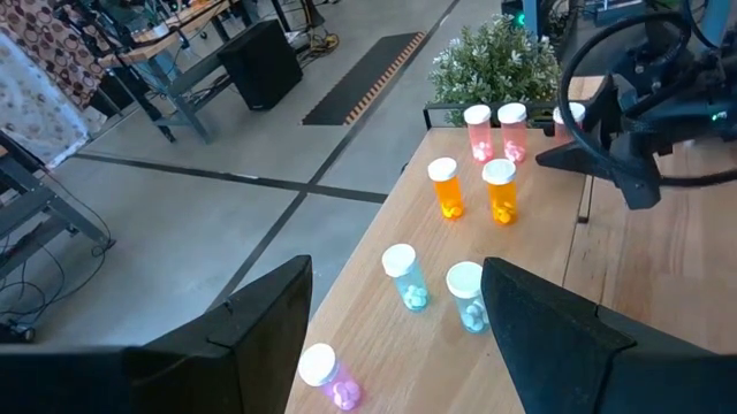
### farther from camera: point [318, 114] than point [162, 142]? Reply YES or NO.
NO

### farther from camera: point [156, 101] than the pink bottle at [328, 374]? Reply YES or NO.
YES

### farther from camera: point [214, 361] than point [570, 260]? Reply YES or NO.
NO

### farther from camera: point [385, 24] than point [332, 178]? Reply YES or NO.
YES

